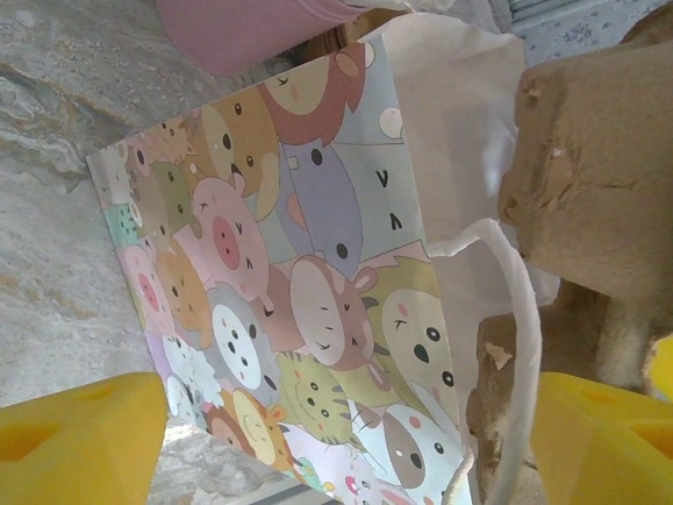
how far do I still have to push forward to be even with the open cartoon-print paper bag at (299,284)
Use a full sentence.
The axial distance from the jaws to the open cartoon-print paper bag at (299,284) is 9.5 centimeters.
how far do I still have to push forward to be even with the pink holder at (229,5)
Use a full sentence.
The axial distance from the jaws to the pink holder at (229,5) is 28.1 centimeters.
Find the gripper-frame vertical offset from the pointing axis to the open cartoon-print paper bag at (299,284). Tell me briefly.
It's 3.4 centimeters down in the gripper's frame.
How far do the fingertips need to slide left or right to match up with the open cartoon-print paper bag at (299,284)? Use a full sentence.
In the left-right direction, the open cartoon-print paper bag at (299,284) is displaced from the claw by 1.9 centimeters to the left.
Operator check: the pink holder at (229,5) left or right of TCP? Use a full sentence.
To bring the tool in line with the pink holder at (229,5), nudge it left.
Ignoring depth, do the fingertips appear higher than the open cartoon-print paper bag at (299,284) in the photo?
No.
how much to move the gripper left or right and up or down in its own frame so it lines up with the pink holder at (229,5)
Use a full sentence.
It's 8.1 centimeters to the left and 7.5 centimeters up in the gripper's frame.
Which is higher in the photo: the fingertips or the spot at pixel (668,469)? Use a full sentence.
The fingertips are higher in the photo.
